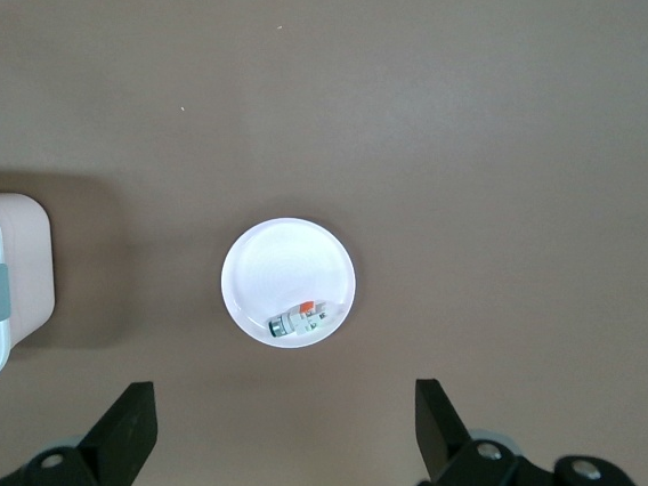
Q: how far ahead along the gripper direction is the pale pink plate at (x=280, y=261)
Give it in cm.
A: 45cm
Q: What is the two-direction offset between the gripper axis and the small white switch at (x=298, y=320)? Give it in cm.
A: 1cm left, then 11cm down
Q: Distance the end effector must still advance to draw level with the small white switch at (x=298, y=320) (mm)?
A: 422mm
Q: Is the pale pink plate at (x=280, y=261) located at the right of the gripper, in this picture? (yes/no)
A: No
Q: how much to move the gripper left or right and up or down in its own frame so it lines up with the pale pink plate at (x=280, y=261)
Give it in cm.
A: 3cm left, then 4cm down
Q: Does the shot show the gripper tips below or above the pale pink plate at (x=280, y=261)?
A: Below
